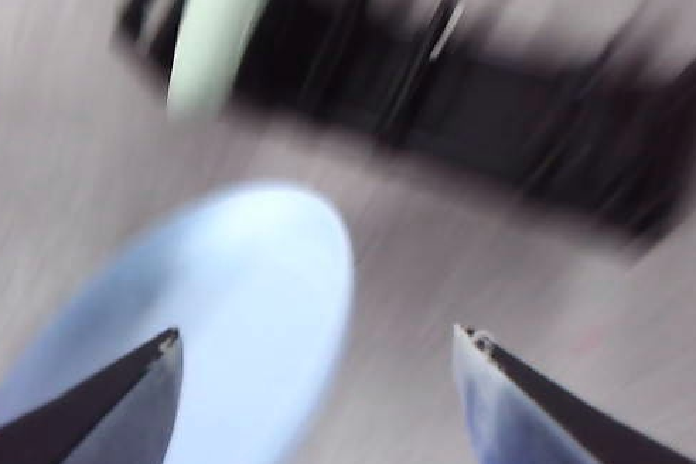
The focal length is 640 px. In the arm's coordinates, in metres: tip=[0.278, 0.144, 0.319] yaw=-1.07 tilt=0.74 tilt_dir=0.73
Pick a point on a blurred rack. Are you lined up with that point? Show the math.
Blurred rack: pixel (490, 111)
Going straight down, the gripper lands at: (422, 419)
Offset right in the image ≈ 0.059 m
Offset up in the image ≈ 0.214 m
Image right, in the arm's axes = (cos(yaw), sin(yaw)) = (cos(-1.07), sin(-1.07)) = (0.480, -0.877)
Image up, in the arm's axes = (-sin(yaw), cos(yaw)) = (0.877, 0.480)
Move = offset right × image right + offset up × image up = 0.059 × (0.480, -0.877) + 0.214 × (0.877, 0.480) = (0.216, 0.051) m
Goal = tip + move = (0.278, 0.144) + (0.216, 0.051) = (0.494, 0.195) m
Length of the move = √(0.216² + 0.051²) = 0.222 m
Lined up (within 0.02 m)? 0.222 ≥ 0.02, so no
